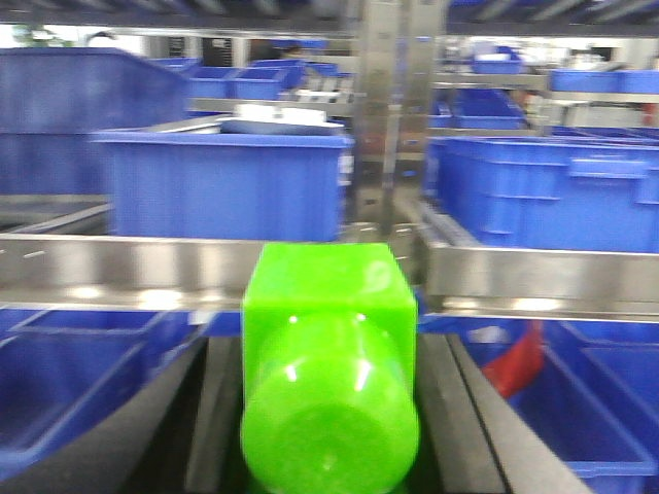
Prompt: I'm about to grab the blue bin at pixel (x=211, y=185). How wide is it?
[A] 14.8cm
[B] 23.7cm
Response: [A]

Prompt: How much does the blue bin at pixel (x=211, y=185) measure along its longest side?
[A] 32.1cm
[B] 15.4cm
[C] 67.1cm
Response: [A]

